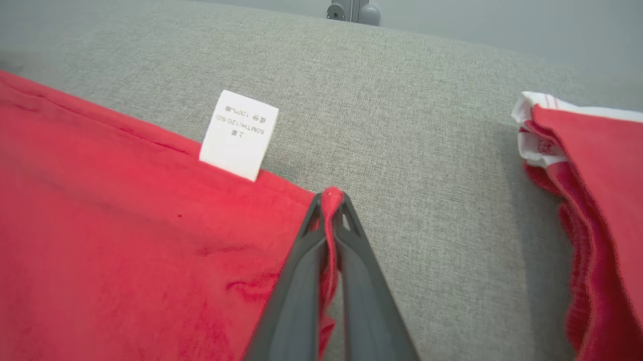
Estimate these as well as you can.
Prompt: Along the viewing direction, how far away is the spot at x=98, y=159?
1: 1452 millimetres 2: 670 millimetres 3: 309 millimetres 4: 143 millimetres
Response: 4: 143 millimetres

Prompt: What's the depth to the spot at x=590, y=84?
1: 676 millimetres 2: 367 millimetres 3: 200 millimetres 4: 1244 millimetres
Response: 3: 200 millimetres

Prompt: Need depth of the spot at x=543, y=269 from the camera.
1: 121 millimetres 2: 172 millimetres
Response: 1: 121 millimetres

